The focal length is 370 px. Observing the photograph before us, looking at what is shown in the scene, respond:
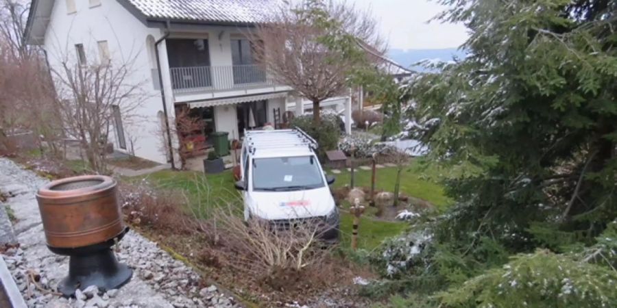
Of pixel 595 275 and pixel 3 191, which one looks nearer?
pixel 595 275

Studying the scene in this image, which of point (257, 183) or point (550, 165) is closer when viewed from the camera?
point (550, 165)

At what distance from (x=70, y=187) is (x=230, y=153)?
12.8 m

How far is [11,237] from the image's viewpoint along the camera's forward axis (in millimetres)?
4902

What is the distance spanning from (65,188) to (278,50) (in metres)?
11.0

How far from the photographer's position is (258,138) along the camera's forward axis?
34.1 feet

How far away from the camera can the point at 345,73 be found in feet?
13.1

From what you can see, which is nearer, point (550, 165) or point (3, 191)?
point (550, 165)

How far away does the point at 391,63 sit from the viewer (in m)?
3.85

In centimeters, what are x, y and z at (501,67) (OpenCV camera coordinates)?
(140, -63, 269)

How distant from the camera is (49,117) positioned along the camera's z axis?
1052 centimetres

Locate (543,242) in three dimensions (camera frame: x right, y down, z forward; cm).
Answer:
(189, 71, 298)

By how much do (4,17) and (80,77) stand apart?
883 inches

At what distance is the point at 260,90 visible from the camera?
17.3 meters

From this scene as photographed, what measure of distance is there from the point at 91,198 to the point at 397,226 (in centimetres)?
724

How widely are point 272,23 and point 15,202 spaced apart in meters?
10.7

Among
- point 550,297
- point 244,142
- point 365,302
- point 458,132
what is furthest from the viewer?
point 244,142

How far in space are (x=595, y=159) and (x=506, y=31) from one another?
59.1 inches

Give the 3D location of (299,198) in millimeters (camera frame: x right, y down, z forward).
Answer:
(-187, 907, 7492)

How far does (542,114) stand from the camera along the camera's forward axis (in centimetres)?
282

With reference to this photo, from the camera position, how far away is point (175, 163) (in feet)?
47.2

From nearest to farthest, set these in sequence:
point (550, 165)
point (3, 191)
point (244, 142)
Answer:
point (550, 165) < point (3, 191) < point (244, 142)

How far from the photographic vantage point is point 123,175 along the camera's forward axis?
1191cm
